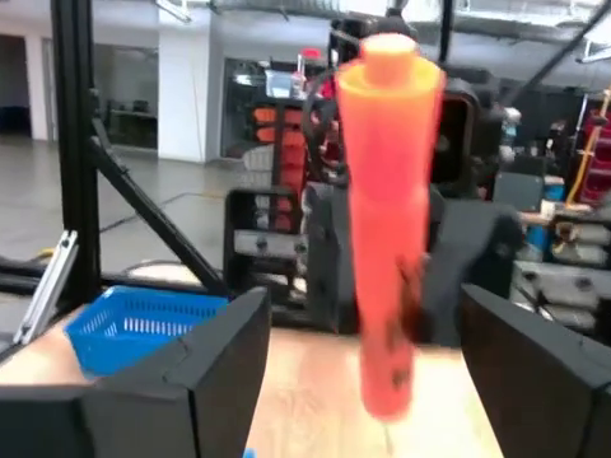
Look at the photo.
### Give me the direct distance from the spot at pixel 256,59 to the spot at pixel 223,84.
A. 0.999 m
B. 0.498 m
B

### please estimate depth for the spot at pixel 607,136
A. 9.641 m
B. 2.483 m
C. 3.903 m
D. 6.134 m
C

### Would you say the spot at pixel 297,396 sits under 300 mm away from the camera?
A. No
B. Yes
A

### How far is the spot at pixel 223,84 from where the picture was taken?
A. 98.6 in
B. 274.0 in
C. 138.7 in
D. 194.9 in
D

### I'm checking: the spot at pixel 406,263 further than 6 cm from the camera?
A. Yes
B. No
A

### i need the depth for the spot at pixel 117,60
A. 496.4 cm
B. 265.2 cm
A

